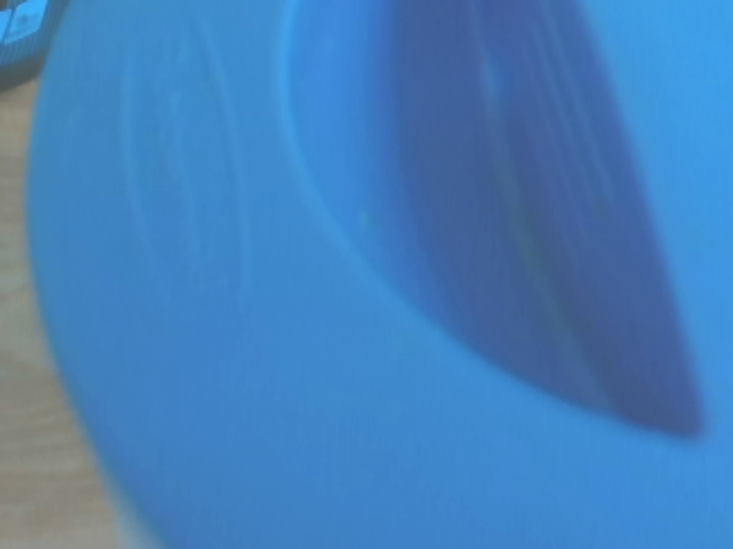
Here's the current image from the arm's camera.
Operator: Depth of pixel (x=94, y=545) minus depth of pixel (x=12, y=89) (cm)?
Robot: -7.1 centimetres
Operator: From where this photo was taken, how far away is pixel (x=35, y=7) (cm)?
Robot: 37.1 centimetres
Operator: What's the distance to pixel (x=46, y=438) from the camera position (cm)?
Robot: 33.5 centimetres
